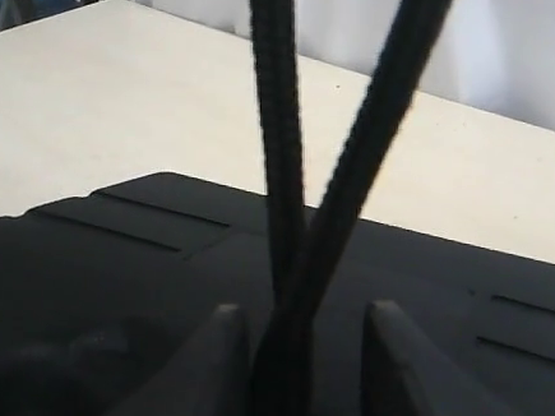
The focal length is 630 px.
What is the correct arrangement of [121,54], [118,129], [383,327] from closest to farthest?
[383,327] → [118,129] → [121,54]

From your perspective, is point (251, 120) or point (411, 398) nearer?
point (411, 398)

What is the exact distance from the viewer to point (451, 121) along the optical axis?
48.9cm

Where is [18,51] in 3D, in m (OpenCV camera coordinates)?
(-0.257, -0.155, 0.632)

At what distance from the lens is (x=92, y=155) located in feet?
1.53

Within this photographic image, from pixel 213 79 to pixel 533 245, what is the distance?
12.64 inches

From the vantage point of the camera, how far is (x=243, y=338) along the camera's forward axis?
105 millimetres

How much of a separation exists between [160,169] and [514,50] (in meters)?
0.28

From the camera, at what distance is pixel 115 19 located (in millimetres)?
700

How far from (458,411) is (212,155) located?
15.51 inches

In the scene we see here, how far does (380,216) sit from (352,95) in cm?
17.5

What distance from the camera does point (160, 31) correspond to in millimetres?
668

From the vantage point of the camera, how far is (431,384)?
8.5 cm

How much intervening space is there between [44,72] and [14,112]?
81 millimetres

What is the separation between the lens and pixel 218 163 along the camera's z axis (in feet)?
1.47

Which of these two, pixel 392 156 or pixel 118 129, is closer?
pixel 392 156

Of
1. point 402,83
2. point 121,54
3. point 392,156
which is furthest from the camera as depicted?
point 121,54

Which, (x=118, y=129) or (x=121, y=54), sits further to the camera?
(x=121, y=54)

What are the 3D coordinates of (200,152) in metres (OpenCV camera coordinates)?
(-0.056, -0.041, 0.465)

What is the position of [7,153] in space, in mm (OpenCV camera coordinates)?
(-200, -40, 471)

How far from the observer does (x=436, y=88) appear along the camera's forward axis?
524 mm

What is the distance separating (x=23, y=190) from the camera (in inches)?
16.97

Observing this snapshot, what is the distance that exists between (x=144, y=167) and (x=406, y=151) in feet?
0.62
